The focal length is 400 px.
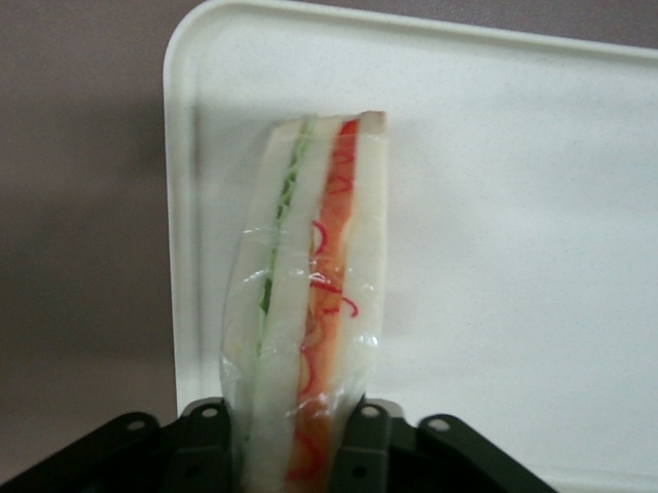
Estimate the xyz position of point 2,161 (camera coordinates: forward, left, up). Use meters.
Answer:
(0.191, 0.159, 0.043)

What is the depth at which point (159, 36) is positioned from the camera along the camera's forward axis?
0.170 meters

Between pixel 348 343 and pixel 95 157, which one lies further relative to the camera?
pixel 95 157

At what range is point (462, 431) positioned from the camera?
0.106m

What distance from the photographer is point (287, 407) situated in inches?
4.47

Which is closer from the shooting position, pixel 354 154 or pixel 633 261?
pixel 354 154

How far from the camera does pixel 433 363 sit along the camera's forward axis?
9.20 inches

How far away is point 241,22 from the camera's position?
164mm

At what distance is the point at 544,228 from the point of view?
20.1 centimetres

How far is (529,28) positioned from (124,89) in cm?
17.8

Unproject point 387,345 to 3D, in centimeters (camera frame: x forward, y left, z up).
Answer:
(22.9, -3.2, -5.4)

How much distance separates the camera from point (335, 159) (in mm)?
146

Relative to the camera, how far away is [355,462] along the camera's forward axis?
0.089m

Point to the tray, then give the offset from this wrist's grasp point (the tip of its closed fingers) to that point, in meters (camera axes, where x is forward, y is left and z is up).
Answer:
(513, 257), offset (0.044, -0.107, 0.050)

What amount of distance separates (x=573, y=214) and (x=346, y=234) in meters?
0.134

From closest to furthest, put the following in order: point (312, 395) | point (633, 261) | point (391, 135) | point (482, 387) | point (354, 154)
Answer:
point (312, 395) → point (354, 154) → point (391, 135) → point (633, 261) → point (482, 387)

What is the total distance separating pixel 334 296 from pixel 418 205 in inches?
3.57

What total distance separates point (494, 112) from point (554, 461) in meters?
0.232
